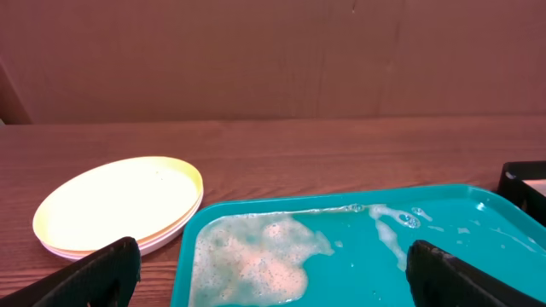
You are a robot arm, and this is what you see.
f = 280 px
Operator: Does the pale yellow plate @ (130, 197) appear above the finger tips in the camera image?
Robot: Yes.
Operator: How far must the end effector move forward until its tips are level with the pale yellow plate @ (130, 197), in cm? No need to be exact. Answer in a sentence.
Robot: To be level with the pale yellow plate @ (130, 197), the gripper must still advance 24 centimetres.
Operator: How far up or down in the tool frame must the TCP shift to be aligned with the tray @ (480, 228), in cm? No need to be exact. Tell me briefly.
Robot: Shift 16 centimetres down.
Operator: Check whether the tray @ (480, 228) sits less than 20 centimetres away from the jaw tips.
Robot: No
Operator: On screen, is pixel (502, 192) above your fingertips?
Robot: Yes.
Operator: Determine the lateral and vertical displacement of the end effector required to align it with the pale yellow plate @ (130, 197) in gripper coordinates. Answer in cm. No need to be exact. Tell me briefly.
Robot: Shift 19 centimetres left and 14 centimetres down.
